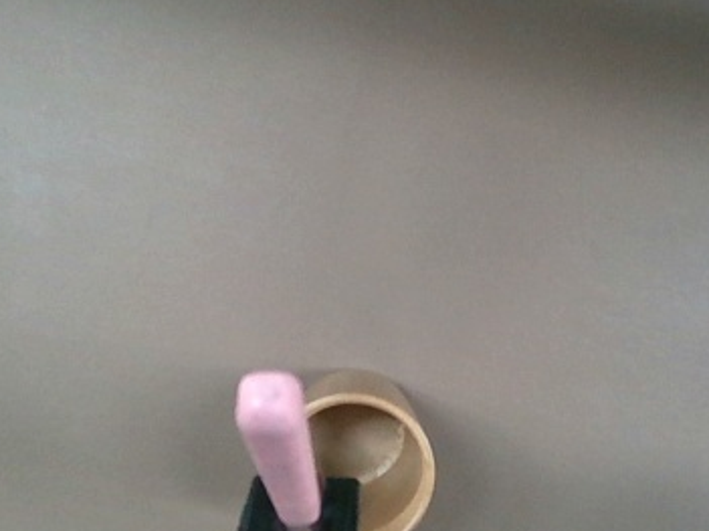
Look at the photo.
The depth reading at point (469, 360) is 502 mm.
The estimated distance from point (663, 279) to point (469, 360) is 135 mm.
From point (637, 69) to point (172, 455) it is 391 mm.
